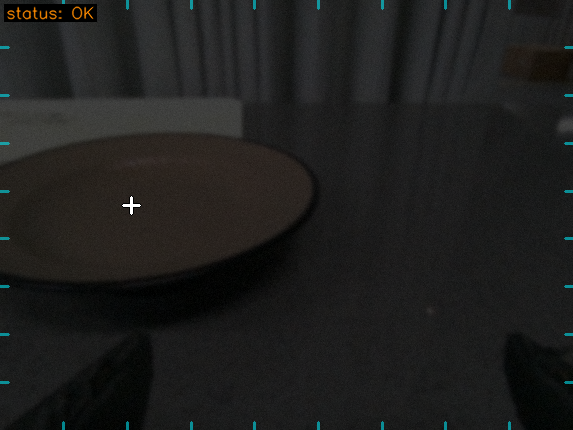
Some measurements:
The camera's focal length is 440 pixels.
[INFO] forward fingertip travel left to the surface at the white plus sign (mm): 217
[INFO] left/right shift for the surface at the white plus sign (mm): left: 120
